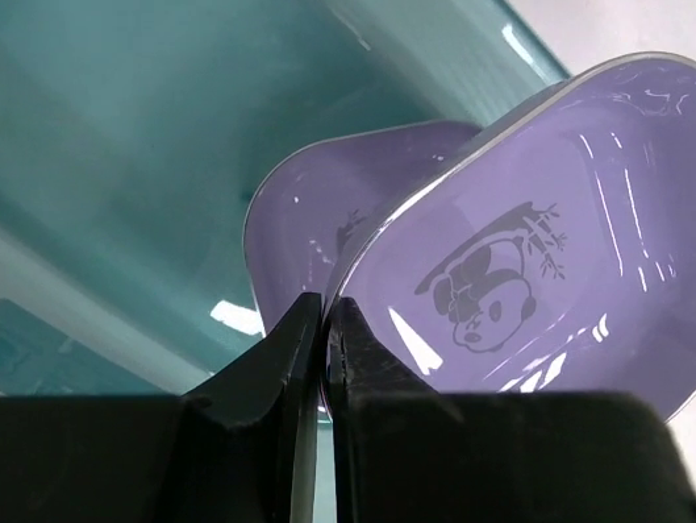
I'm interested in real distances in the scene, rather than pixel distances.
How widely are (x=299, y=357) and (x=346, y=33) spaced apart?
0.20m

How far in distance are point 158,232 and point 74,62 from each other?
0.09 m

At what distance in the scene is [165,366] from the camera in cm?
28.7

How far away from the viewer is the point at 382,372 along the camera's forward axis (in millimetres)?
89

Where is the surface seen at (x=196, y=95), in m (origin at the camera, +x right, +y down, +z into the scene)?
(-0.074, -0.081, 0.248)

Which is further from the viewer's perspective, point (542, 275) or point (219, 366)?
point (219, 366)

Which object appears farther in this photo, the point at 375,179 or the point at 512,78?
the point at 512,78

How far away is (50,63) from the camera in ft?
0.77

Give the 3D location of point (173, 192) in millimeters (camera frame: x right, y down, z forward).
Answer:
(-89, -35, 261)

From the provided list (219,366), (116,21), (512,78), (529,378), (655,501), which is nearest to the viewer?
(655,501)

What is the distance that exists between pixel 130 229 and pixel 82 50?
0.287 feet

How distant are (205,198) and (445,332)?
0.15 metres

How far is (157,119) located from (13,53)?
0.07 m

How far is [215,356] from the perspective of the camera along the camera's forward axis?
293 millimetres

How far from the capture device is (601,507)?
2.9 centimetres

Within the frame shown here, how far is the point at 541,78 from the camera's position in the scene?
26.8 centimetres

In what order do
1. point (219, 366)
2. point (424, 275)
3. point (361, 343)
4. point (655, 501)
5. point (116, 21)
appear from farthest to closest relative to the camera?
point (219, 366)
point (116, 21)
point (424, 275)
point (361, 343)
point (655, 501)

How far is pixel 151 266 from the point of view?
0.27 metres

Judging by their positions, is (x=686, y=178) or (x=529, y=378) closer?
(x=686, y=178)

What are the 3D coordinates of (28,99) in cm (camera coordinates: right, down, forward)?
(-15.1, -7.7, 23.9)

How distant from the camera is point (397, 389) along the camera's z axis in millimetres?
81

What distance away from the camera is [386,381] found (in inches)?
3.33

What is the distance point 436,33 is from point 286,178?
105 millimetres
